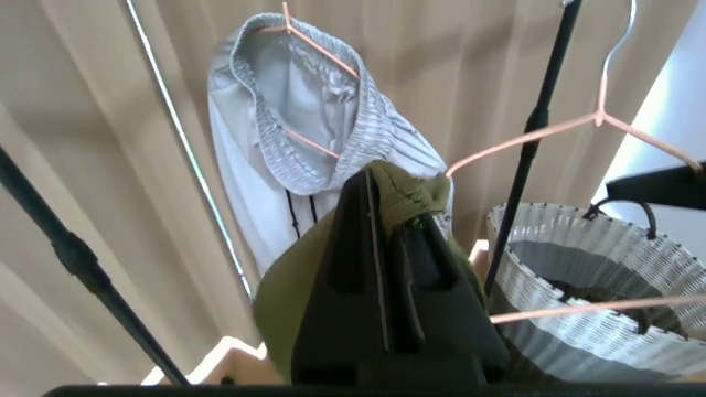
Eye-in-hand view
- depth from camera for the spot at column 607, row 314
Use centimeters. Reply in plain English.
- The camera is separated from the spot at column 607, row 314 by 72.1 cm.
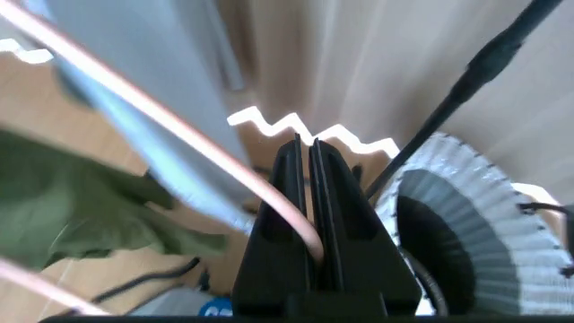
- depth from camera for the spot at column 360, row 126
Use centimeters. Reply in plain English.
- The camera is separated from the spot at column 360, row 126 by 105.1 cm.
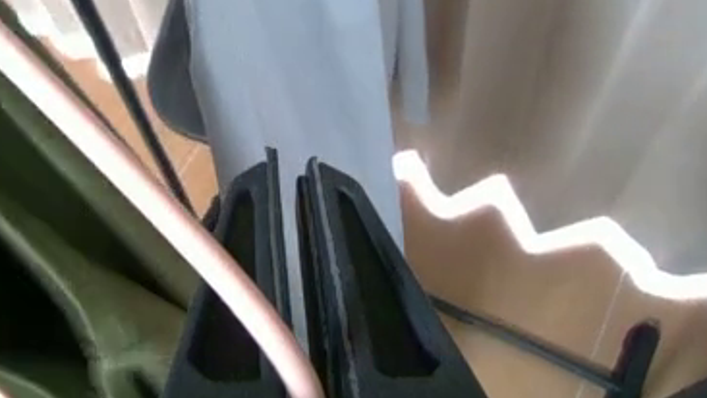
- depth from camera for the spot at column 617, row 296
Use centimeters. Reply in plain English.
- The camera is separated from the spot at column 617, row 296 by 112.4 cm.
